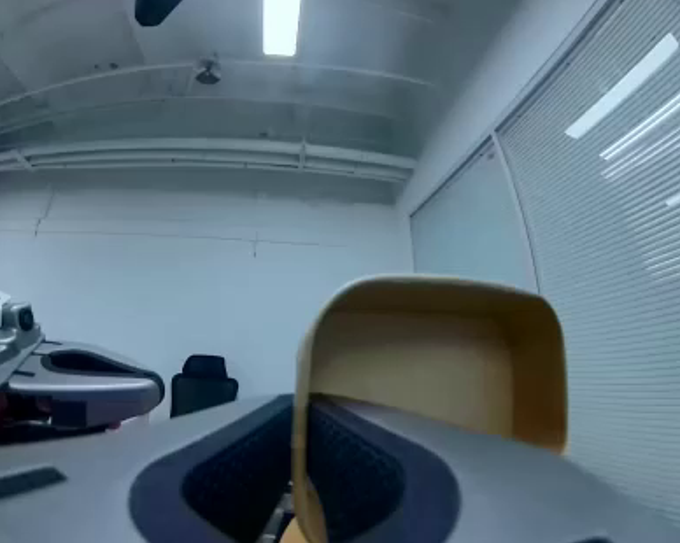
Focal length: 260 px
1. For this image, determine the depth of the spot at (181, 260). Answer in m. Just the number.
2.11
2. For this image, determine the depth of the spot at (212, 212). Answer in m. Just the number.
2.30
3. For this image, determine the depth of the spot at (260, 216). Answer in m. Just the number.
2.40
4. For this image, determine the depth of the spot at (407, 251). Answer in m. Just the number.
2.42
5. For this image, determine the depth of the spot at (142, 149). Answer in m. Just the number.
1.78
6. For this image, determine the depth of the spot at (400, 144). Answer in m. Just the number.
2.57
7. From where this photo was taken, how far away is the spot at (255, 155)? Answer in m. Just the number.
2.04
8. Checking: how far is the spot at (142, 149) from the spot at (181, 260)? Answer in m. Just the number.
1.06
